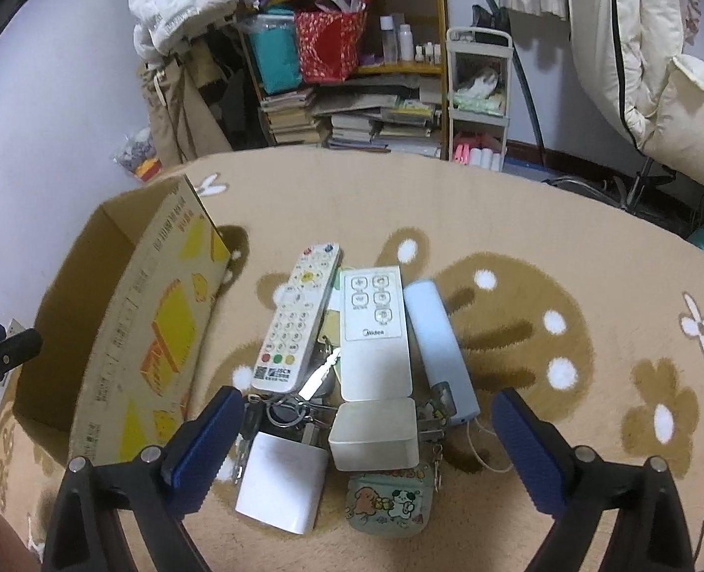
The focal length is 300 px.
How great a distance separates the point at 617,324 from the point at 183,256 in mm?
385

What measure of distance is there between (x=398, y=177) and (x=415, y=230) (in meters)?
0.10

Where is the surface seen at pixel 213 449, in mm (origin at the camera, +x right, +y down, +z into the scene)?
(-44, 51, 78)

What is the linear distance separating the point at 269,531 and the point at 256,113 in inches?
51.30

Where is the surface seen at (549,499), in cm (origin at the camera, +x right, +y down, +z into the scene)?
(5.2, 5.6, 5.3)

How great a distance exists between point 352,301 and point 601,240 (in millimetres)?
289

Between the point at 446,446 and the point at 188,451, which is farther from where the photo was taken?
the point at 446,446

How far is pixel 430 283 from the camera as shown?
0.753ft

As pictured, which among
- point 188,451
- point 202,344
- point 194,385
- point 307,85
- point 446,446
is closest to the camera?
point 188,451

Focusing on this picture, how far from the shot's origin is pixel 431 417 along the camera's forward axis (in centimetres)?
17.9

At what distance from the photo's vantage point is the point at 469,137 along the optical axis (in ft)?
3.16

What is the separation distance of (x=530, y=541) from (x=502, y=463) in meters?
0.07

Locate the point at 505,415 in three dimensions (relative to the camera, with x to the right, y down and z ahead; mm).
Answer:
(53, 45, 89)

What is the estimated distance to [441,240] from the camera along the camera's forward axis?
11.17 inches

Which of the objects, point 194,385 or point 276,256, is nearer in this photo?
point 194,385

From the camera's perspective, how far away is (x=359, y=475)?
15.8cm

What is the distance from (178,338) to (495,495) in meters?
0.27

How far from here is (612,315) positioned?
0.20 metres

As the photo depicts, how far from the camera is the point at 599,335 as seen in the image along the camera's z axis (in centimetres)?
19.2

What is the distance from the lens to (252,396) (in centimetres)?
21.7

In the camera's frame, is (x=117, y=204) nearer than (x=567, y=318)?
No

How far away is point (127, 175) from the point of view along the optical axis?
993 millimetres

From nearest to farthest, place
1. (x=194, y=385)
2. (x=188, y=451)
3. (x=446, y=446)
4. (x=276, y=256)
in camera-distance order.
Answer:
(x=188, y=451), (x=446, y=446), (x=194, y=385), (x=276, y=256)
